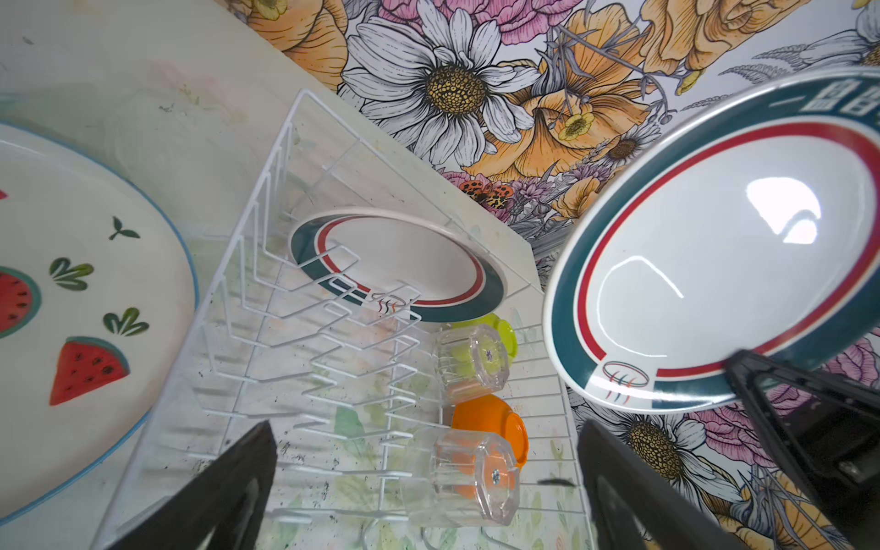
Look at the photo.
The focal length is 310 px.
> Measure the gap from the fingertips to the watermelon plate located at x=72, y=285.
My estimate: 24.2cm.
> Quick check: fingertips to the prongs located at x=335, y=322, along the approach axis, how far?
About 21.2cm, forward only.
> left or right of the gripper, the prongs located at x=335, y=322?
My answer: left.
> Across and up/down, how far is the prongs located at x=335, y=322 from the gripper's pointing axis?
Move the gripper 9.8cm left and 11.4cm down.
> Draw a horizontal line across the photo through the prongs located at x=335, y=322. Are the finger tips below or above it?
In the photo, the finger tips are below the prongs located at x=335, y=322.
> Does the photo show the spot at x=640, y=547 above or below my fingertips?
The spot at x=640, y=547 appears below the fingertips in the photo.
